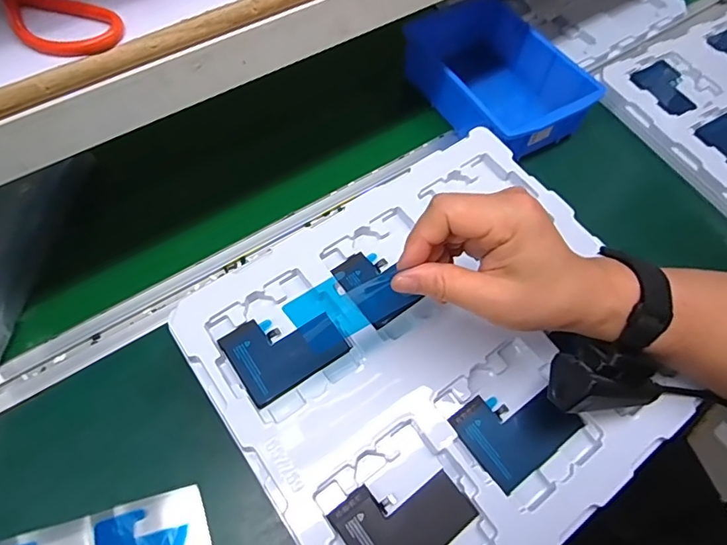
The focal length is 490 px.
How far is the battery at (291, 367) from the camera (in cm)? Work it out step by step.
Edges: (237, 375), (328, 316)
Physical size ~ 7.9 cm
Size in pixels = sqrt((328 - 237)**2 + (375 - 316)**2) = 108 px
Distance = focal length * physical size / size in pixels = 490 * 7.9 / 108 = 35.8 cm
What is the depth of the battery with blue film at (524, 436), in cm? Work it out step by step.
Edges: (499, 486), (578, 415)
Physical size ~ 7.4 cm
Size in pixels = sqrt((578 - 499)**2 + (486 - 415)**2) = 106 px
Distance = focal length * physical size / size in pixels = 490 * 7.4 / 106 = 34.2 cm
